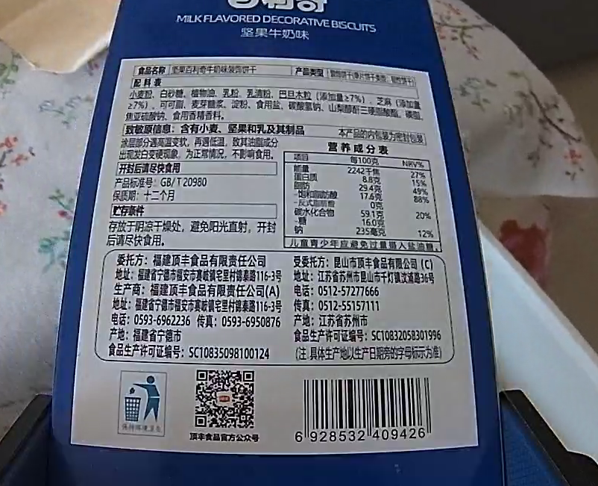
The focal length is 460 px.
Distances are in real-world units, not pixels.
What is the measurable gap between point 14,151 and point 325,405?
0.24 metres

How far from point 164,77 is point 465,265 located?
9.0 centimetres

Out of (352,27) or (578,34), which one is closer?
(352,27)

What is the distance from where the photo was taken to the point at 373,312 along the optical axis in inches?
4.46

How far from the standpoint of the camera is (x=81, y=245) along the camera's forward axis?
11.2cm

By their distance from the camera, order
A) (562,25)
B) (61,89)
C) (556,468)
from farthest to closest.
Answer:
(562,25) → (61,89) → (556,468)

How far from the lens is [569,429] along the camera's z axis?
28.1 cm

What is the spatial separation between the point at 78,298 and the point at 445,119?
0.10 m

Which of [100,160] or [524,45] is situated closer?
[100,160]

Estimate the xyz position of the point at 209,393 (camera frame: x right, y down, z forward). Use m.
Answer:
(-0.018, 0.031, 0.103)

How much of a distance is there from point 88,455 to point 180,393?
0.95 inches

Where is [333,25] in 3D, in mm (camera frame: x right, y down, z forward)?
(10, -62, 141)

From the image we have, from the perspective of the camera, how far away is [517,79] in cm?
26.4

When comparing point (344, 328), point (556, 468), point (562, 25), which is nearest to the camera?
point (556, 468)

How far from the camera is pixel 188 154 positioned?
12.1 centimetres

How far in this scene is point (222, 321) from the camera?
4.27 inches

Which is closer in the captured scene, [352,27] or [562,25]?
[352,27]

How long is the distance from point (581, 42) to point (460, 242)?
65.0 centimetres

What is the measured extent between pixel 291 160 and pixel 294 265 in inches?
1.03

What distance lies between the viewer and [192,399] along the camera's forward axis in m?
0.10

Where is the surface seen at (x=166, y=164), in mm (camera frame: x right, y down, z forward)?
(-31, -18, 120)

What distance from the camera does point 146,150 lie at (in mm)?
121

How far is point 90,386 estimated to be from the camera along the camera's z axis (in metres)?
0.10
